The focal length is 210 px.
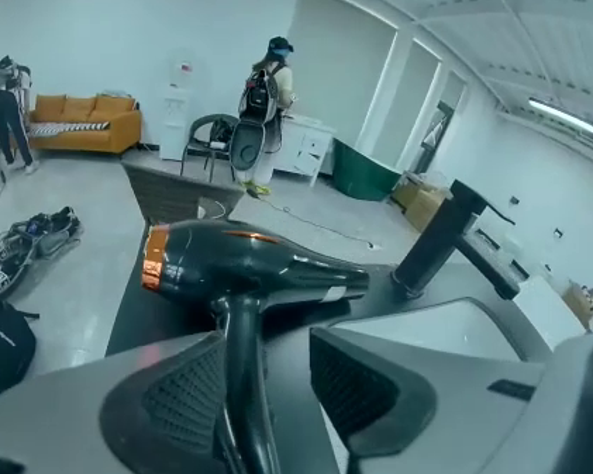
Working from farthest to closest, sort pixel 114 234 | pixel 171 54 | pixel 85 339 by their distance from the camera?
1. pixel 171 54
2. pixel 114 234
3. pixel 85 339

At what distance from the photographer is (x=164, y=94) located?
169.7 cm

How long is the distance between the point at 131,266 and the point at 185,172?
4.426ft

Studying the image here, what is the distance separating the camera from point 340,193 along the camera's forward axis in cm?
289.9

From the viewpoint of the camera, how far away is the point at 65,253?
2.679 ft

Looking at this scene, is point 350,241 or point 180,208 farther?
point 350,241

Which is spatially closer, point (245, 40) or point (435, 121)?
point (245, 40)

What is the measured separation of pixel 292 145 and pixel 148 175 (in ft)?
6.55

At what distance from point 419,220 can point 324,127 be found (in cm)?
175.4

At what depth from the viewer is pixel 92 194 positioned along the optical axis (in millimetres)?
1253

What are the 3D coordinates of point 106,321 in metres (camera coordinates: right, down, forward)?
(-0.853, 0.402, 0.709)

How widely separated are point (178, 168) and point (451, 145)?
4.72m

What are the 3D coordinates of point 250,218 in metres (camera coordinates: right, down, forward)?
(-0.385, -0.153, 1.733)

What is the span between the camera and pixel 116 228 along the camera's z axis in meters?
1.13

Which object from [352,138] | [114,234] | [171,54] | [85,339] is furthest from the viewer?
[352,138]

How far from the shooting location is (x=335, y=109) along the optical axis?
9.023ft

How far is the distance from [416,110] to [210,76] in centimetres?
317.2

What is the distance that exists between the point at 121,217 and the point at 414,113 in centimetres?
419.1

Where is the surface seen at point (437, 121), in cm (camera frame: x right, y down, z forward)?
(268.7, -210.3, 339.4)

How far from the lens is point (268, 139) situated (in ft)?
5.79

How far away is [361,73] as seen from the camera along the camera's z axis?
99.33 inches

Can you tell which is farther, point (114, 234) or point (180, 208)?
point (114, 234)

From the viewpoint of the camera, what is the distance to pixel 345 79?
2519 mm
